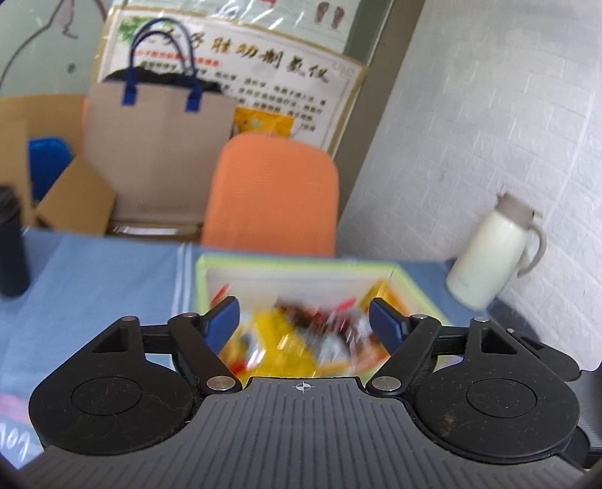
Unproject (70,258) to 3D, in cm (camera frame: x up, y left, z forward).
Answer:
(-3.1, 34.3, 29.7)

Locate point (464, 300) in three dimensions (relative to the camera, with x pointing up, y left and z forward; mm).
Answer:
(-143, -355, 552)

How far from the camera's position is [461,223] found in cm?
72.3

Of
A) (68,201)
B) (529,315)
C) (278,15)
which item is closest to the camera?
(68,201)

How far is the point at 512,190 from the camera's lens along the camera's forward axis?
1.881 ft

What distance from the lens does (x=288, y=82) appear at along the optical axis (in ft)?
2.934

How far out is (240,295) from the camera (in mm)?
326

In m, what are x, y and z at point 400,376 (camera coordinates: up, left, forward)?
(-0.036, -0.024, 0.064)

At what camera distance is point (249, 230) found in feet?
2.353

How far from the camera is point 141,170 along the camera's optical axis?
647 millimetres

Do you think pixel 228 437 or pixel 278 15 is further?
pixel 278 15

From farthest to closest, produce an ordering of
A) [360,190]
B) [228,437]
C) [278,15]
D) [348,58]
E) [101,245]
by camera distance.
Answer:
1. [360,190]
2. [348,58]
3. [278,15]
4. [101,245]
5. [228,437]

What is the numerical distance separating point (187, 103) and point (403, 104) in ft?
2.544

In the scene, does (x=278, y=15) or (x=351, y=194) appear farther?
(x=351, y=194)

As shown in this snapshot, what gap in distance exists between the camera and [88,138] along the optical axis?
53.3 centimetres

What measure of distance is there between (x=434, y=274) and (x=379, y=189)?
19.97 inches

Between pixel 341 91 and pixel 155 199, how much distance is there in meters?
0.767

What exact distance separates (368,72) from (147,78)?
802 millimetres

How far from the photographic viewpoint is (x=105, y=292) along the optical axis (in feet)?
0.935

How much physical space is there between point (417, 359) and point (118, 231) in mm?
802

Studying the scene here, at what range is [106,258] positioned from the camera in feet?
1.097

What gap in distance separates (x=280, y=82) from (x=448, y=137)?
600 mm
